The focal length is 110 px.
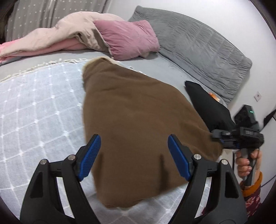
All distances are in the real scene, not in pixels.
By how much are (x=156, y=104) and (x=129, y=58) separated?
538 mm

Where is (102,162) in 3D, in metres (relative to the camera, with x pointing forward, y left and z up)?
(0.116, 0.040, -0.065)

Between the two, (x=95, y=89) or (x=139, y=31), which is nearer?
(x=95, y=89)

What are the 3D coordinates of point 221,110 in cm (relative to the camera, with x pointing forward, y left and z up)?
(37.2, -40.3, 0.0)

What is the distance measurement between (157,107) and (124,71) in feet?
0.340

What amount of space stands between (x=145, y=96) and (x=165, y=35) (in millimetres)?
1175

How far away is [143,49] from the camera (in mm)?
661

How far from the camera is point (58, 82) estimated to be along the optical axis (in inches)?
10.44

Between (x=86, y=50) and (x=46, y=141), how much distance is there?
0.629 m

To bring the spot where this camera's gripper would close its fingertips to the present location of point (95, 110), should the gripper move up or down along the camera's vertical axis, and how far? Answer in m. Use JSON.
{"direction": "up", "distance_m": 0.035}

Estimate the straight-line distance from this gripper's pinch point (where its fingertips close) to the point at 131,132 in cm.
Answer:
1.6

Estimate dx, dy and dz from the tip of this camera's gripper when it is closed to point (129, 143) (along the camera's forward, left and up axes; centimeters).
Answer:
(0.5, 0.7, -0.9)

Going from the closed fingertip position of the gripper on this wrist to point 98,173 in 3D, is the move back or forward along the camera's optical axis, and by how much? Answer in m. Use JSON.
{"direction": "back", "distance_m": 0.024}

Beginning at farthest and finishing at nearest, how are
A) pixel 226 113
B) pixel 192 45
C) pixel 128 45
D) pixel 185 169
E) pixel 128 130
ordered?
pixel 192 45 → pixel 128 45 → pixel 226 113 → pixel 128 130 → pixel 185 169

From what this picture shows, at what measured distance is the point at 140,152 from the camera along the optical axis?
0.131 meters

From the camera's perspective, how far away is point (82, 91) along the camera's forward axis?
273 millimetres

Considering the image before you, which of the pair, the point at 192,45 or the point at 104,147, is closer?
the point at 104,147

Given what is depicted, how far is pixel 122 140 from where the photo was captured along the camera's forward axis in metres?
0.137

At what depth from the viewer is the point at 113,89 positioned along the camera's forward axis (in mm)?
187

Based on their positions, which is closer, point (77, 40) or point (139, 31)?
point (77, 40)

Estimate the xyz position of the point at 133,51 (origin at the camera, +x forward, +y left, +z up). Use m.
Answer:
(0.600, 0.010, 0.375)

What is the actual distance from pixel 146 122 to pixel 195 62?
3.358 feet

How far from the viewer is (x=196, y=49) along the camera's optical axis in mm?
792

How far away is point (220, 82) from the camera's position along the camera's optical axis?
710mm

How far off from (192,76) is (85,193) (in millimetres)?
1144

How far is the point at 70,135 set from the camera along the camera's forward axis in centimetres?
18.5

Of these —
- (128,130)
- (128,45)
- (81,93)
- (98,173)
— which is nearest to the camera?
(98,173)
